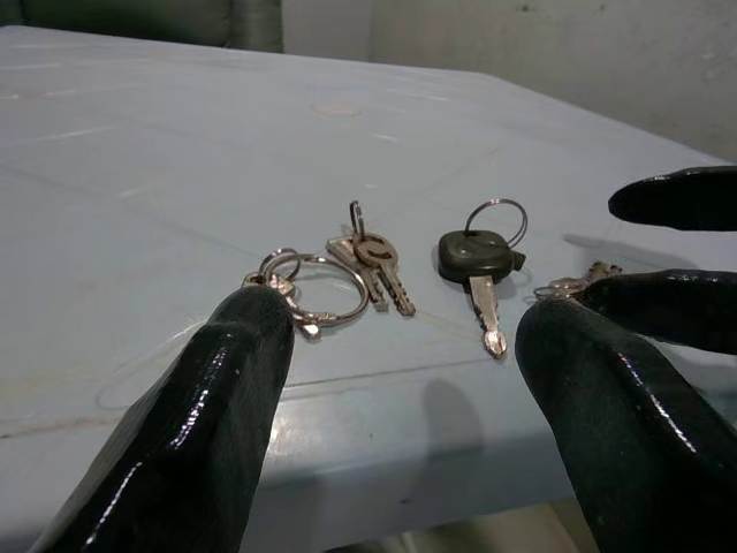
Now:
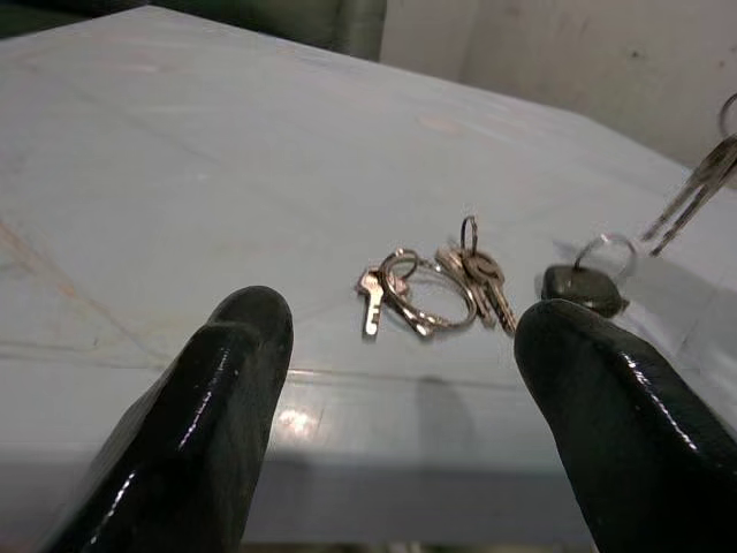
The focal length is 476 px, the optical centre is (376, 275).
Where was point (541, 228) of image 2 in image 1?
[440, 198]
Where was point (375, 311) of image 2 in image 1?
hidden
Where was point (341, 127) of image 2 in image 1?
[230, 127]
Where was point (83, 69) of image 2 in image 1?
out of view
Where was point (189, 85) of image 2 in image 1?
[56, 109]
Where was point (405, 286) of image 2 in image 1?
[291, 286]
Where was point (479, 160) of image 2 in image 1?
[378, 138]
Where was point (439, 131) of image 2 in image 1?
[336, 115]
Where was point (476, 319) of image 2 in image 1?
[368, 306]
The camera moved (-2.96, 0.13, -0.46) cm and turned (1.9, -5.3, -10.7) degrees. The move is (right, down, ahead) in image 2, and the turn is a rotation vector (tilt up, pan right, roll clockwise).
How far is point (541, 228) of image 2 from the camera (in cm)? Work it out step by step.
Same point in image 1: (440, 198)
Lens distortion: small
With the camera's turn undone = (440, 198) rotated by (-1.9, 5.3, 10.7) degrees = (497, 230)
Disparity in x = 497 - 541 = -44 px
Pixels from centre = 497 - 376 = 121 px
Depth = (focal length · move right - pixels from centre · move ahead) / disparity = (476 · (-2.96) - 121 · (-0.46)) / (-44) = (-1408.96 - (-55.66)) / (-44) = -1353.3 / (-44) = 30.8 cm
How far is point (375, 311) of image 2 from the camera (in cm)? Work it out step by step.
Same point in image 1: hidden, so can't triangulate
Depth ≈ 18.3 cm
